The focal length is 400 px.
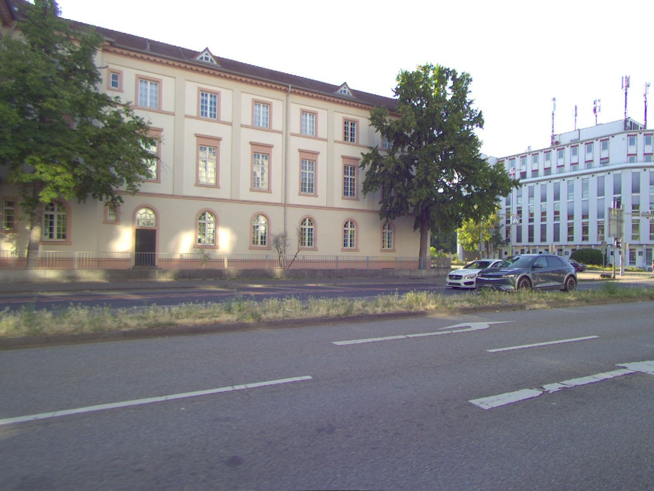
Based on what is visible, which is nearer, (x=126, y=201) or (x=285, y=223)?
(x=126, y=201)

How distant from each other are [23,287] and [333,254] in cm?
1876

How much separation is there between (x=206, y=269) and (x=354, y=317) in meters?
15.1

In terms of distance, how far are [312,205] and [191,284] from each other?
1273 centimetres

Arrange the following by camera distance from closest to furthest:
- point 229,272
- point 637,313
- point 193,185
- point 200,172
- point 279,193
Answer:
point 637,313, point 229,272, point 193,185, point 279,193, point 200,172

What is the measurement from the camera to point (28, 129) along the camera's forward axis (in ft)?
55.5

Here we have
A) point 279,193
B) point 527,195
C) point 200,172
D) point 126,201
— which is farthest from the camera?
point 527,195

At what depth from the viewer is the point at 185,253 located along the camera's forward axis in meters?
25.5

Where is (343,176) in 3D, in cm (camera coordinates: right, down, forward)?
(131, -509, 3123)

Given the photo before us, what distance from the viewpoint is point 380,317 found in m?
8.85

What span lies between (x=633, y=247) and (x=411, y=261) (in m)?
52.2

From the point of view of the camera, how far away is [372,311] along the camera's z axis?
29.1 feet

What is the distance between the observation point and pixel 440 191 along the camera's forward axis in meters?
30.1

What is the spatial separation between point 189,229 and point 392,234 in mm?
15703

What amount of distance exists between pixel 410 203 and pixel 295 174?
27.8 feet

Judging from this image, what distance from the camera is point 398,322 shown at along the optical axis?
8414 millimetres

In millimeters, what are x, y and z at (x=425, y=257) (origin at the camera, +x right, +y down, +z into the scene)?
(8444, 1031, 34279)

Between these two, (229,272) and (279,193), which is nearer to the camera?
(229,272)

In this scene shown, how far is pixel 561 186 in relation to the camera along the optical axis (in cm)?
7103

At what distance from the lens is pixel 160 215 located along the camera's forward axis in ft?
81.5

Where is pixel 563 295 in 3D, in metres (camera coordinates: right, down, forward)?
(7.49, 1.51, 12.51)

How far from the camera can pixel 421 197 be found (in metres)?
25.9

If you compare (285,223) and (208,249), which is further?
(285,223)
